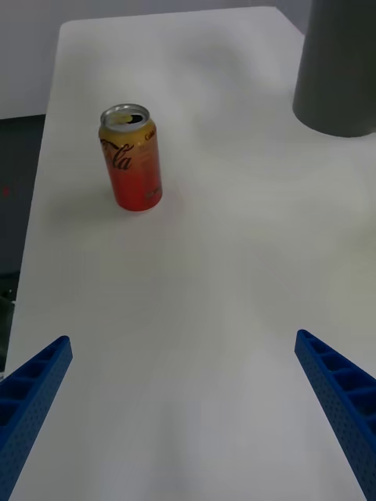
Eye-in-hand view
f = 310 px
How wide does the can measure? I need it in cm. Just the number.

6.0

Please tell me how long the can is. I need it in cm. Just the number.

12.7

